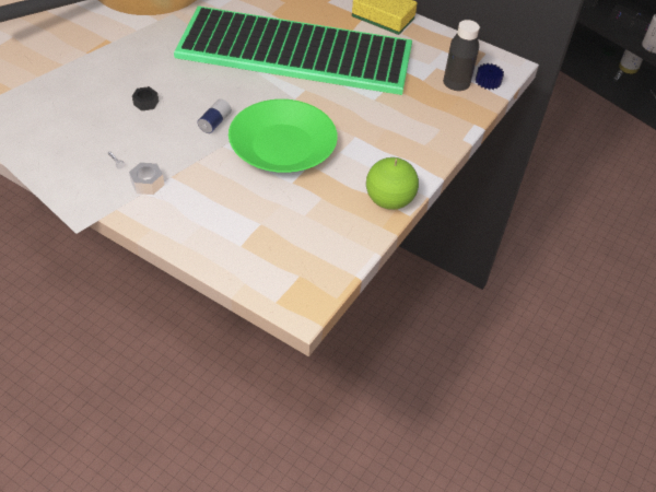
In this picture, how far from the camera is the spot at [208, 110]? Round it. Write numbers in words.
=> One hundred eleven centimetres.
Report the depth value at the bottle at [461, 57]. Round it. Write numbers in words.
=> One hundred seventeen centimetres.
In this picture, how far from the camera is the nut at [145, 173]? Round it. Write numbers in words.
=> One hundred five centimetres.
What's the depth of the battery at [214, 116] in this frame? Round it. Write numbers in words.
=> One hundred eleven centimetres.
Looking at this photo, what's the depth of the spot at [153, 166]? Round it. Write numbers in words.
=> One hundred four centimetres.
